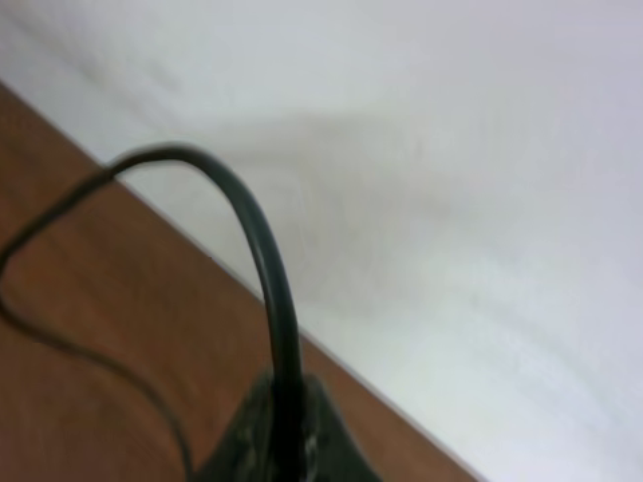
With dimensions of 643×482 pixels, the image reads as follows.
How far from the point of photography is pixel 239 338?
38.5cm

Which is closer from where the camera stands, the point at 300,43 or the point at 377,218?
the point at 300,43

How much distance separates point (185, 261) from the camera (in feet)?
1.409

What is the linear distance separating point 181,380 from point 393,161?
9.68 inches

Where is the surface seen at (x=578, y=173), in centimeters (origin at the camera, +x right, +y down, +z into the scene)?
(10.7, -2.8, 18.7)

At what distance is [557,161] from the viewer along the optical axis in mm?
189

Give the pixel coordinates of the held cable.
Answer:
(269,295)

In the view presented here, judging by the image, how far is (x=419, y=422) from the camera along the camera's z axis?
14.18 inches

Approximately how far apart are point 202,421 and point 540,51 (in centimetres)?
32.0

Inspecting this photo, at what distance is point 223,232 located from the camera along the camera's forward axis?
40.5 cm

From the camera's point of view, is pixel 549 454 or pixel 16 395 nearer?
pixel 549 454

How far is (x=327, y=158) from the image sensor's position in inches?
10.71

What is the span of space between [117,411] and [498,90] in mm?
333

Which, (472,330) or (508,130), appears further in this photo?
(472,330)

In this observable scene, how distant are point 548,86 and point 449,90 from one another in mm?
41

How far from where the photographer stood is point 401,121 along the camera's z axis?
22.6 cm

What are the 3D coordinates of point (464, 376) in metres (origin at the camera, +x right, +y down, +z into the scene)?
(0.095, 0.091, 0.297)

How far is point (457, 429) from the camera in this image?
1.089ft
